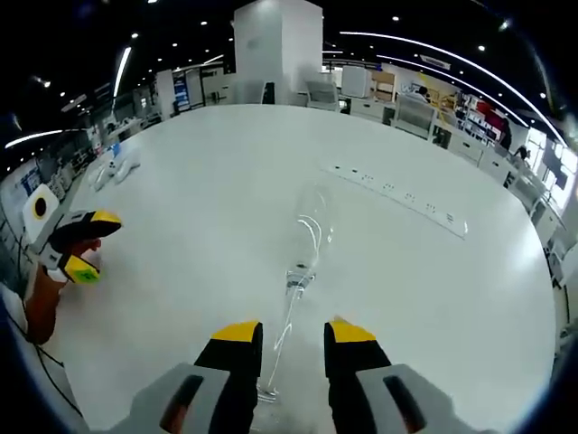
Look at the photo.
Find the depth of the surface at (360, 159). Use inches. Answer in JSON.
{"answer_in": 15.2}
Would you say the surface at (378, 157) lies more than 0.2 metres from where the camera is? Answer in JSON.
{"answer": true}
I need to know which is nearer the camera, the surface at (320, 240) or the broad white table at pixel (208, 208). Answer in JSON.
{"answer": "surface at (320, 240)"}
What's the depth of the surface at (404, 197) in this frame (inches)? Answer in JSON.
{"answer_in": 11.4}
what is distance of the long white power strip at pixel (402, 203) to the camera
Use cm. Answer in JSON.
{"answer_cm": 27.7}
